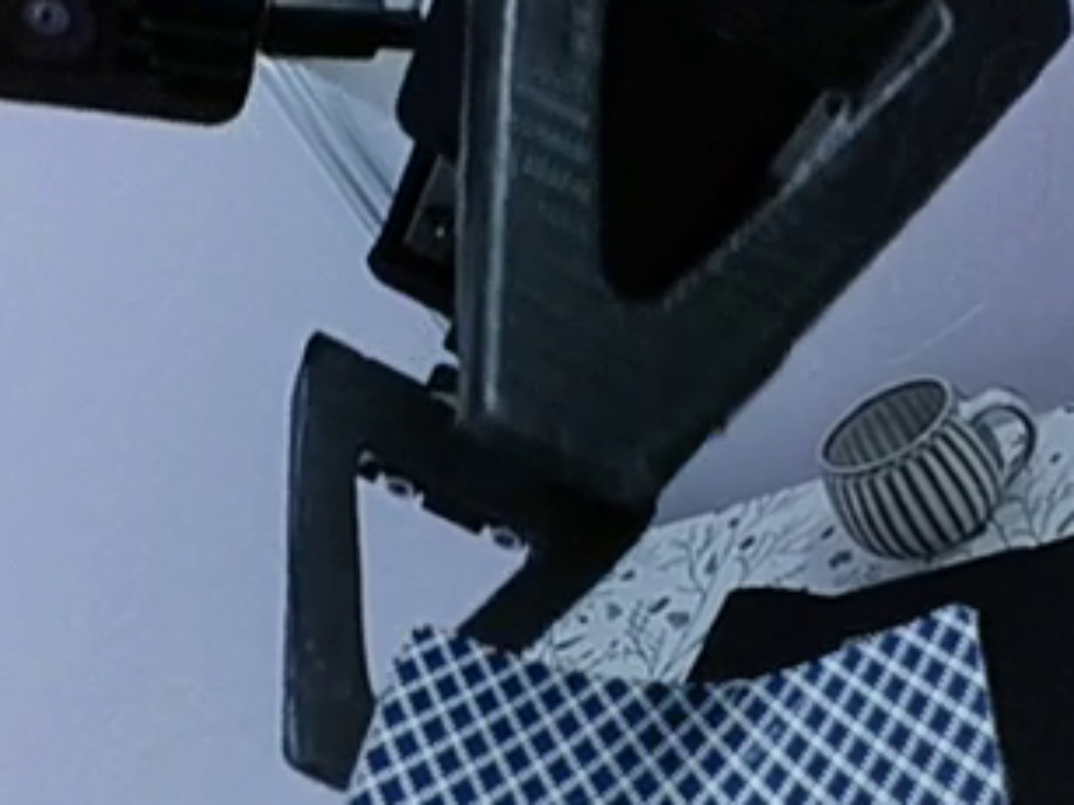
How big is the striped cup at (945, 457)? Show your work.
Actual size ≈ 12.5 cm
Edge pixels: (834, 513), (1031, 414)
Size in the image = √((1031 - 834)² + (513 - 414)²) = 220 px
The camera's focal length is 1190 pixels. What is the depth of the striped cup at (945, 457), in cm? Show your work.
Depth = focal length · actual size / size in the image = 1190 · 12.5 / 220 = 67.6 cm
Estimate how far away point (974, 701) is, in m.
0.10
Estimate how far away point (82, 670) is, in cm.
66.1
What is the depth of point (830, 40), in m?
0.11
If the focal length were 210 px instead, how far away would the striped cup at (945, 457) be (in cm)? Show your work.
Depth = focal length · actual size / size in the image = 210 · 12.5 / 220 = 11.9 cm
